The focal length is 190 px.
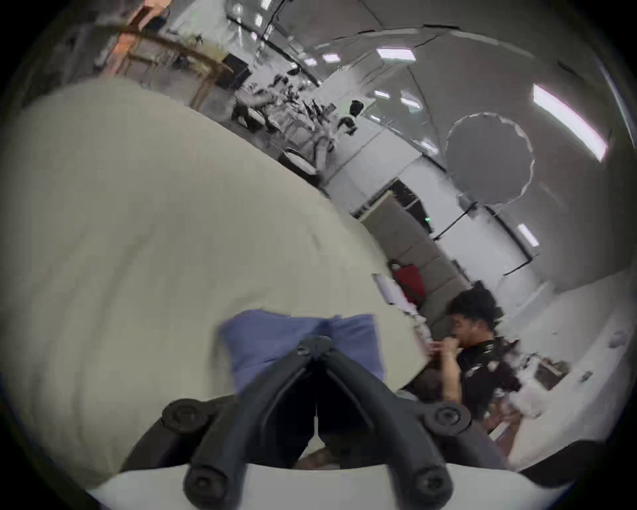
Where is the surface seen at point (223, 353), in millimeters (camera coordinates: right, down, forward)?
(-116, 119, 190)

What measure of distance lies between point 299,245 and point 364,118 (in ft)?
13.56

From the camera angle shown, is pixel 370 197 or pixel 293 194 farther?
pixel 370 197

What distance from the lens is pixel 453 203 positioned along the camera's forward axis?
5942 millimetres

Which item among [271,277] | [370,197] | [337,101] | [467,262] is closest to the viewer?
[271,277]

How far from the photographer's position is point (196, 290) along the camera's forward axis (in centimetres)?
22.0

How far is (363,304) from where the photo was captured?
0.57m

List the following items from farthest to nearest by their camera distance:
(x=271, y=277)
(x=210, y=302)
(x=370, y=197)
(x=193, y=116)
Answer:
1. (x=370, y=197)
2. (x=193, y=116)
3. (x=271, y=277)
4. (x=210, y=302)

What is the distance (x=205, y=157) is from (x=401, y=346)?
2.917 ft

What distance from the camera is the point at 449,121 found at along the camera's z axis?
4.87 meters

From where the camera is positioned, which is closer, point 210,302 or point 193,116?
point 210,302

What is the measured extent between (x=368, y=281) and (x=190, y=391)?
0.70 metres

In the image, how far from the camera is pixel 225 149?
0.59 metres

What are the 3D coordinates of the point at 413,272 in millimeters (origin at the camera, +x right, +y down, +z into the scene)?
(563, 100, 1033)

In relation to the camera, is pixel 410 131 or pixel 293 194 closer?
pixel 293 194

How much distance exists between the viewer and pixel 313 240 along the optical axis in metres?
0.62

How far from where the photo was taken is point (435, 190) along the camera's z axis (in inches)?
252.09

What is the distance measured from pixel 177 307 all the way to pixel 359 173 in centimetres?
344.6

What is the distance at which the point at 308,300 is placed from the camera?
38.8cm

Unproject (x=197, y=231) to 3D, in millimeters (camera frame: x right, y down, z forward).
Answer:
(-211, -43, 284)

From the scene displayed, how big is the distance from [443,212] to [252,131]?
6.92 metres

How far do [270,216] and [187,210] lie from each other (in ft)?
0.81

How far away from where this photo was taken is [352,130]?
86.66 inches
